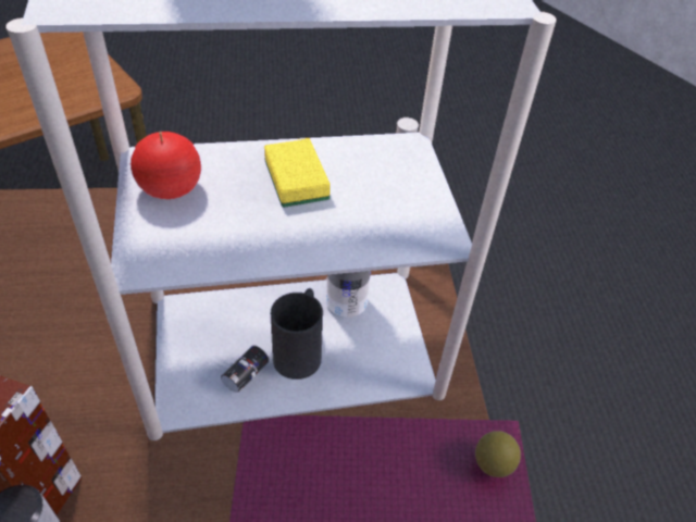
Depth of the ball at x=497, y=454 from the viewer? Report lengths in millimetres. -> 809 mm
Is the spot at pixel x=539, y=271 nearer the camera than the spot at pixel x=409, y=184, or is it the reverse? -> the spot at pixel x=409, y=184
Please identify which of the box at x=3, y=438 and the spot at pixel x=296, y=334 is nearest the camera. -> the box at x=3, y=438
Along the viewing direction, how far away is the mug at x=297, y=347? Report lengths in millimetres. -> 870 mm
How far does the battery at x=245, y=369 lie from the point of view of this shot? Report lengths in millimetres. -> 897 mm
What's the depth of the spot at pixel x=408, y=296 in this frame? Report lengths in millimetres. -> 1038 mm
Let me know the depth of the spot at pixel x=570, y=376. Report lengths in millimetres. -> 1718 mm
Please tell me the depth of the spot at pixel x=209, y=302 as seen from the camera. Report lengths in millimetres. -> 1010 mm
